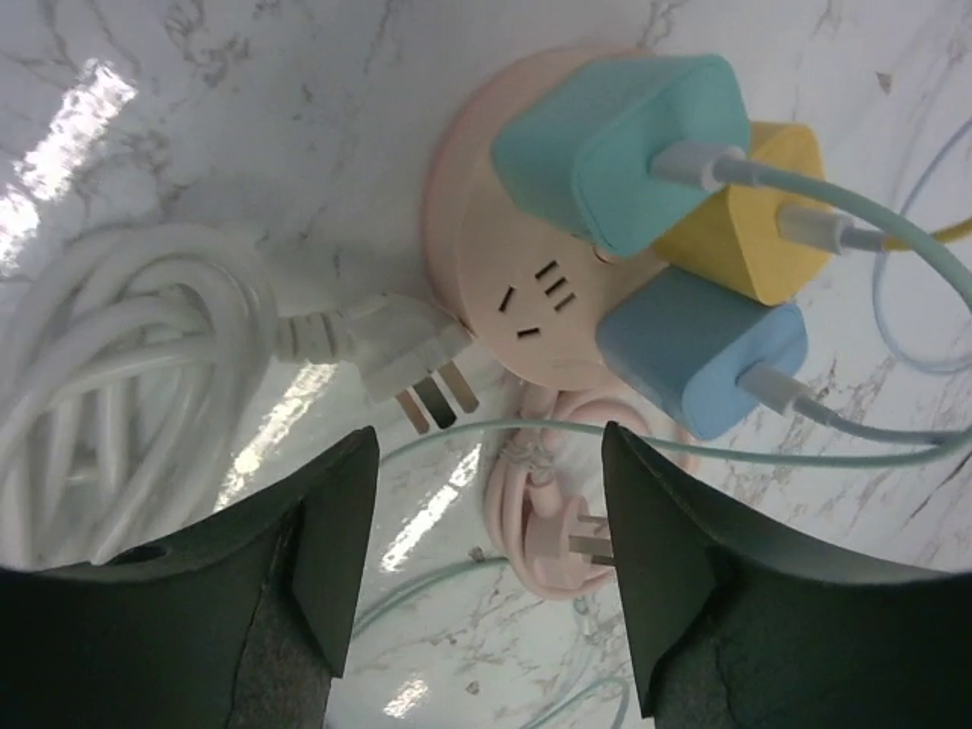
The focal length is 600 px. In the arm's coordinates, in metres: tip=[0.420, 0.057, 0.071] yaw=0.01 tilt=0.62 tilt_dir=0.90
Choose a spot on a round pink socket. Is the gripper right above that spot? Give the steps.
Round pink socket: at (570, 289)
Where the gripper would land: (447, 394)
Gap right in the picture ~ 0.039 m
Gap up in the picture ~ 0.027 m
Picture right, in the arm's axes = (cos(yaw), sin(yaw)) = (cos(0.01), sin(0.01)) = (1.000, 0.010)
Picture up, in the arm's axes = (-sin(yaw), cos(yaw)) = (-0.010, 1.000)
Move = gap right * picture right + gap up * picture up = 0.039 * (1.000, 0.010) + 0.027 * (-0.010, 1.000) = (0.039, 0.027) m
New position = tip + move = (0.420, 0.057) + (0.039, 0.027) = (0.459, 0.084) m
Length of the move = sqrt(0.039**2 + 0.027**2) = 0.047 m
Lined up (within 0.02 m)? 0.047 >= 0.02, so no
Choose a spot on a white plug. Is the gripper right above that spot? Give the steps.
White plug: at (398, 362)
Where the gripper would land: (447, 394)
Gap right in the picture ~ -0.015 m
Gap up in the picture ~ 0.013 m
Picture right, in the arm's axes = (cos(yaw), sin(yaw)) = (cos(0.01), sin(0.01)) = (1.000, 0.010)
Picture up, in the arm's axes = (-sin(yaw), cos(yaw)) = (-0.010, 1.000)
Move = gap right * picture right + gap up * picture up = -0.015 * (1.000, 0.010) + 0.013 * (-0.010, 1.000) = (-0.015, 0.013) m
New position = tip + move = (0.420, 0.057) + (-0.015, 0.013) = (0.405, 0.070) m
Length of the move = sqrt((-0.015)**2 + 0.013**2) = 0.01985 m
Lined up (within 0.02 m)? 0.01985 < 0.02, so yes
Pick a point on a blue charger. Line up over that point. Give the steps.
Blue charger: at (699, 357)
Where the gripper would land: (447, 394)
Gap right in the picture ~ 0.056 m
Gap up in the picture ~ 0.016 m
Picture right, in the arm's axes = (cos(yaw), sin(yaw)) = (cos(0.01), sin(0.01)) = (1.000, 0.010)
Picture up, in the arm's axes = (-sin(yaw), cos(yaw)) = (-0.010, 1.000)
Move = gap right * picture right + gap up * picture up = 0.056 * (1.000, 0.010) + 0.016 * (-0.010, 1.000) = (0.056, 0.017) m
New position = tip + move = (0.420, 0.057) + (0.056, 0.017) = (0.476, 0.074) m
Length of the move = sqrt(0.056**2 + 0.017**2) = 0.059 m
Lined up to begin with (within 0.02 m)? 0.059 >= 0.02, so no
